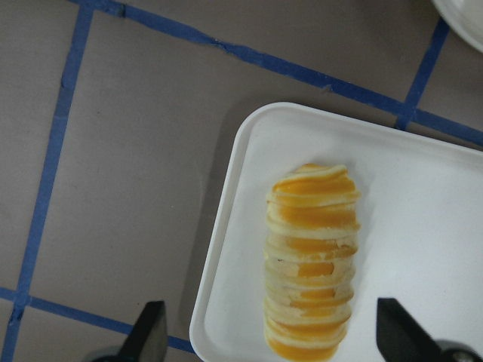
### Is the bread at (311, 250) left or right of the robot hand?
Right.

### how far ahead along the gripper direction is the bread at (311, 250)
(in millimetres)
The bread at (311, 250) is 70 mm ahead.

